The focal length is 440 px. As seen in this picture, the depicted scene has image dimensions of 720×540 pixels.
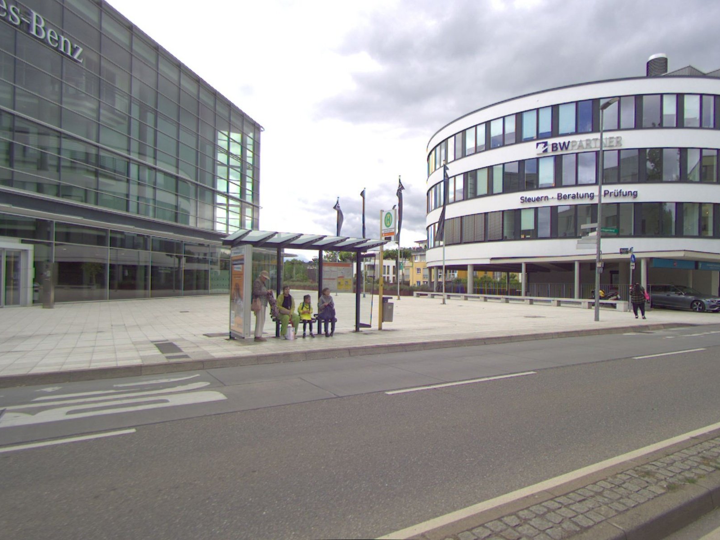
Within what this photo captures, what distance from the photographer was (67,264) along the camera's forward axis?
56767mm

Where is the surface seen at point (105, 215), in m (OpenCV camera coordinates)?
(-14.75, -3.03, 26.10)

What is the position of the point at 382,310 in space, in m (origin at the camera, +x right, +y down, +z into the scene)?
(0.69, 1.16, 13.30)

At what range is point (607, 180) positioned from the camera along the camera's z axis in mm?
31357

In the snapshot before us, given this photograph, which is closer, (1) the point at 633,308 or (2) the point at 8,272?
(1) the point at 633,308

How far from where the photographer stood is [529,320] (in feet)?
50.0

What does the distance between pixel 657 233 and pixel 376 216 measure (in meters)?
26.6

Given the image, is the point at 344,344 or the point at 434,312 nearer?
the point at 344,344

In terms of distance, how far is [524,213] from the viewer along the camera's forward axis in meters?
34.2

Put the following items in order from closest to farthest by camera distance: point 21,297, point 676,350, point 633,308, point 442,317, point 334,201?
point 676,350 → point 442,317 → point 633,308 → point 21,297 → point 334,201

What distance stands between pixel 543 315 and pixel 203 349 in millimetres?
13930

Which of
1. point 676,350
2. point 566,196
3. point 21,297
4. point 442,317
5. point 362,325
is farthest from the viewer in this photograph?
point 566,196

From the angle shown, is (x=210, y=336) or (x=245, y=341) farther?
(x=210, y=336)

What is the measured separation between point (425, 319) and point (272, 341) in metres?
7.54

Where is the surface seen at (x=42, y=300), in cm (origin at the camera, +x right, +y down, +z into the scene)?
(-1465, 136, 2074)

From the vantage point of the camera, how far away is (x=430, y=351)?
376 inches

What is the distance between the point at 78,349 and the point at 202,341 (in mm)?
2301

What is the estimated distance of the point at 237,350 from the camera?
8647 millimetres

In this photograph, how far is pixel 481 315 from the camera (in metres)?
17.9

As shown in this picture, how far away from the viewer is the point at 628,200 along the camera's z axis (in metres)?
31.2

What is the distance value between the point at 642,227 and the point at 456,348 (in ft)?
109

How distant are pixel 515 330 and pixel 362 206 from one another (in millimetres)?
26091

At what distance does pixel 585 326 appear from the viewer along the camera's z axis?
13.8 metres
